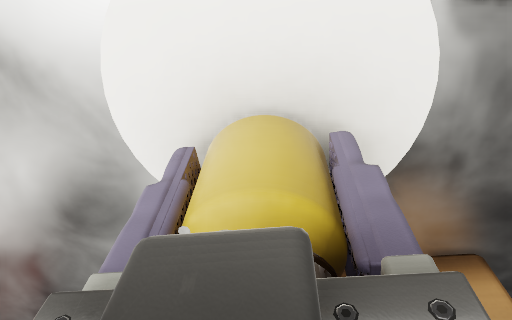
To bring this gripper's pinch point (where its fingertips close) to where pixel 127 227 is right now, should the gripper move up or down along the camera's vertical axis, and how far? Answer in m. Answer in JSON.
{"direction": "down", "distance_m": 0.021}

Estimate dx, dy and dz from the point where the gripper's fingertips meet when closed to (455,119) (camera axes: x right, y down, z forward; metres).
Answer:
(0.098, -0.022, 0.007)

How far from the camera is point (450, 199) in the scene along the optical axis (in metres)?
0.19

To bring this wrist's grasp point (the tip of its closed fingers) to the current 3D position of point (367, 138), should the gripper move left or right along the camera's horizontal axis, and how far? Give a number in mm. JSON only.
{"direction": "right", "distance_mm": 52}

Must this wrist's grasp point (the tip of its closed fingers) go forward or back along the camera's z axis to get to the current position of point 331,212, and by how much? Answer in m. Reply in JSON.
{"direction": "back", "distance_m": 0.053}

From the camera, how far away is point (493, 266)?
22.1 centimetres

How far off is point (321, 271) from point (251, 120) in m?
0.08

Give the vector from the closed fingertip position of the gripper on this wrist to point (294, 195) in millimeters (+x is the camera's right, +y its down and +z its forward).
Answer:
(8, 9, -59)

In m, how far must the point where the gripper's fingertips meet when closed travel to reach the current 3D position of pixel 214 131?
0.03

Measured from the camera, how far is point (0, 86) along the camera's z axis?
0.17 m

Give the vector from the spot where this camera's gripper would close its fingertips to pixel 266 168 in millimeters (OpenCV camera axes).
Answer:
(0, 1, -50)

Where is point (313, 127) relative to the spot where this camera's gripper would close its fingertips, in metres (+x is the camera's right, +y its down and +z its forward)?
(0.025, -0.018, 0.003)

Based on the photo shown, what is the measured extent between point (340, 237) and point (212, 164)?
5.4 cm

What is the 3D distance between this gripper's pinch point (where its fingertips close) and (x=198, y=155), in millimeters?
38

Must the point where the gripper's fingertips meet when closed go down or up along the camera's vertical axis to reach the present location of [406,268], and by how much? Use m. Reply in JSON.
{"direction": "down", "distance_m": 0.025}

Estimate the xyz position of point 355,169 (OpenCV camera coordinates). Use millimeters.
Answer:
(36, 3, 118)

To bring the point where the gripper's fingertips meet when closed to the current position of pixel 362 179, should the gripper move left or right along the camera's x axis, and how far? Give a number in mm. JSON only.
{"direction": "right", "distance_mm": 33}

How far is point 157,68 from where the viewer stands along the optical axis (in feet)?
0.49

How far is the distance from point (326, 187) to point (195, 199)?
47mm

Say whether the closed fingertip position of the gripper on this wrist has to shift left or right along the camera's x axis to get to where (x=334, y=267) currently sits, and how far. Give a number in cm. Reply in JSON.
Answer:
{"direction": "right", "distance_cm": 2.1}
